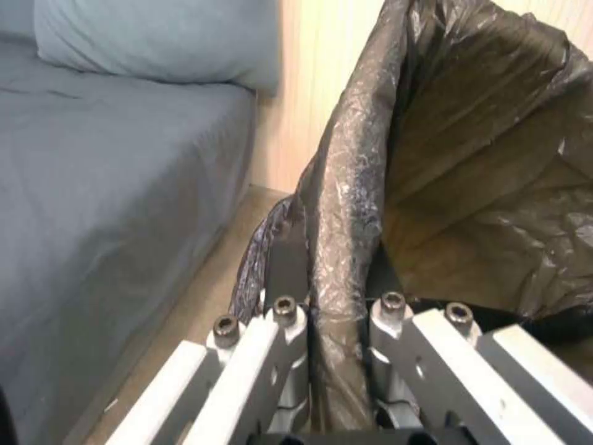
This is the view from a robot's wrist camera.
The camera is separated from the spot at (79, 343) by 37 cm.
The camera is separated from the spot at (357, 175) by 12 cm.
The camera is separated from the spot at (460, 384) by 7 cm.
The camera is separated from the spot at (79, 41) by 72 cm.
